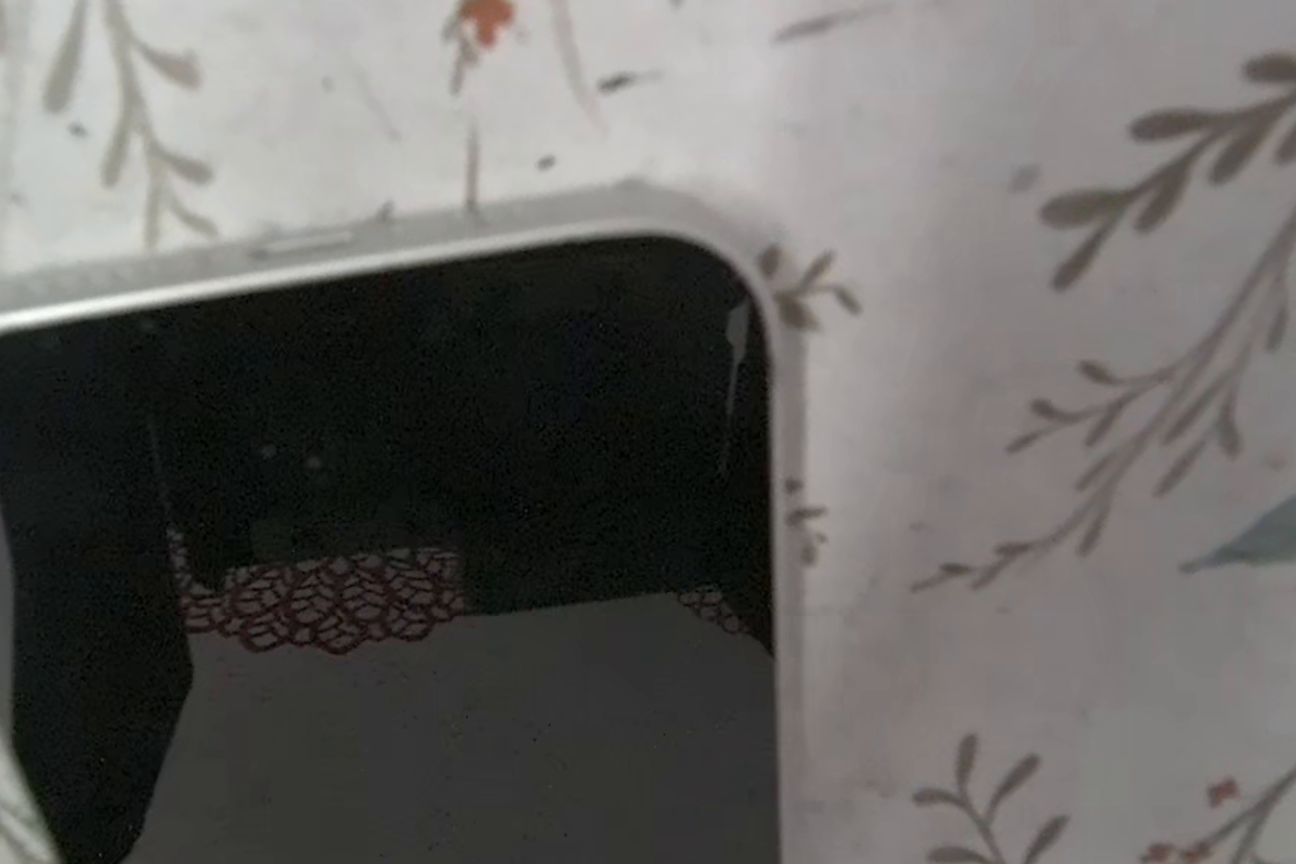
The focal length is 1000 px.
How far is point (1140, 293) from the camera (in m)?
0.089
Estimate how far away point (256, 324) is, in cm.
8.0
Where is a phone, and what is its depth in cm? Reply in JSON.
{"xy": [345, 521], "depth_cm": 8.9}
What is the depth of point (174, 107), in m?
0.075
